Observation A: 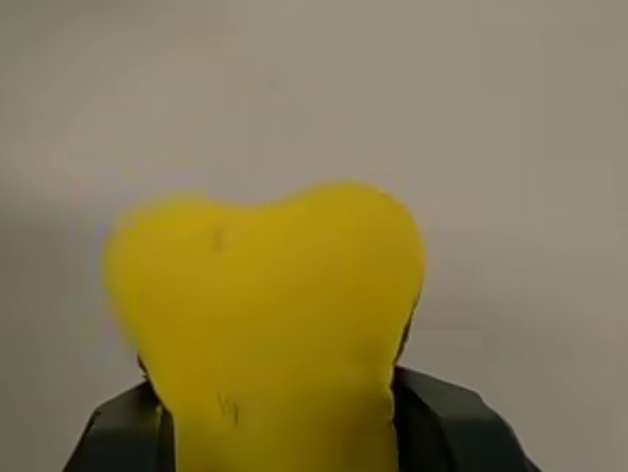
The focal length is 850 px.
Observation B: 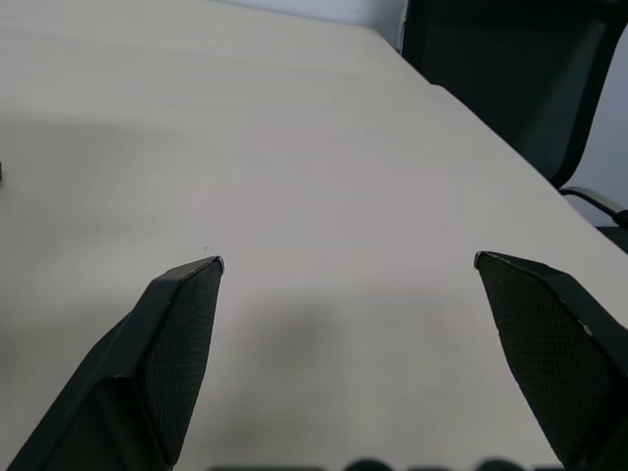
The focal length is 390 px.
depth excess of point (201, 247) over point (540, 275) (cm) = 9
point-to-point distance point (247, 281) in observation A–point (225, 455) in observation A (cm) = 2
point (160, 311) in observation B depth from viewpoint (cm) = 7
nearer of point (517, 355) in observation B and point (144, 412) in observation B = point (144, 412) in observation B
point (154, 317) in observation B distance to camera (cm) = 7
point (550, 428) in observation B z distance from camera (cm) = 7
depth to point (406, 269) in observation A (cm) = 10
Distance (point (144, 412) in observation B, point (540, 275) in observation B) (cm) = 8
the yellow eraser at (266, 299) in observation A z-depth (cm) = 9
